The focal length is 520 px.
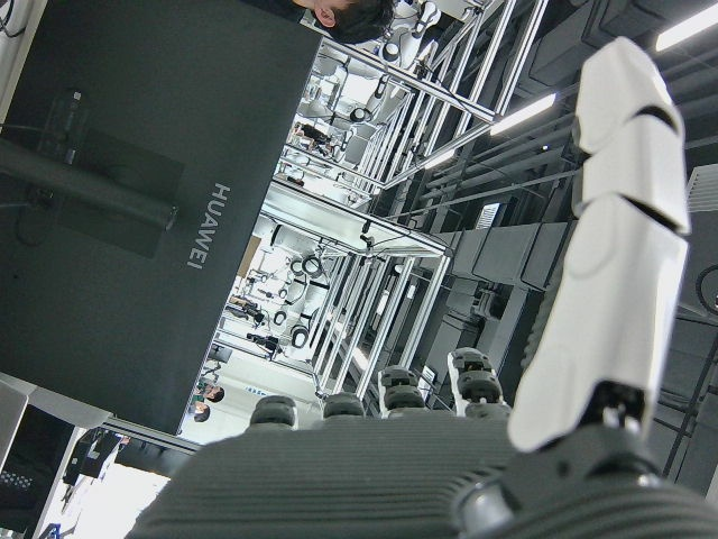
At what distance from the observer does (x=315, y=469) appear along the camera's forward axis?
0.286ft

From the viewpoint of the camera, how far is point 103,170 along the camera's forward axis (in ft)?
2.03

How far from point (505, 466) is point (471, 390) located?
85 mm

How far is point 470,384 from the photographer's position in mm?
173

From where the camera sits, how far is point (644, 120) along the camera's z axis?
85 millimetres

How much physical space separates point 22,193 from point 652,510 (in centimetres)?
70.4

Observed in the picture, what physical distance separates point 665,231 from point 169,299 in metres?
0.62

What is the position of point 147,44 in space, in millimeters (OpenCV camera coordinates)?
(-252, -271, 614)

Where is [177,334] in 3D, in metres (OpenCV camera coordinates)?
(-0.225, 0.075, 0.642)

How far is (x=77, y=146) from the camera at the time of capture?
61.7cm

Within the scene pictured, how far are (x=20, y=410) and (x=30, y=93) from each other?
42.6 centimetres

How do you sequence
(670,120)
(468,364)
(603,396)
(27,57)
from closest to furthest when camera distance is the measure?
(603,396), (670,120), (468,364), (27,57)

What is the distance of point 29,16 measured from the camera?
65.0 cm

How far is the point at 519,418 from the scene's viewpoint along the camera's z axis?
0.08 metres

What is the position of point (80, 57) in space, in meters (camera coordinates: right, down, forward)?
(-0.331, -0.255, 0.612)

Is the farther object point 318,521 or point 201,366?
point 201,366

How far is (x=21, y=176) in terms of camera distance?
1.729 ft

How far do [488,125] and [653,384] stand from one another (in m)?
2.50

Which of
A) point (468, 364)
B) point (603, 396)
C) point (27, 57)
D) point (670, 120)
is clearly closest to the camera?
point (603, 396)

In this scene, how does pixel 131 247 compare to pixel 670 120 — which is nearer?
pixel 670 120

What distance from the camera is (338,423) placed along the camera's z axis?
0.10 meters

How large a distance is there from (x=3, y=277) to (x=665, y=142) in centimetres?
72.1

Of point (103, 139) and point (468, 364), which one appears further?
point (103, 139)
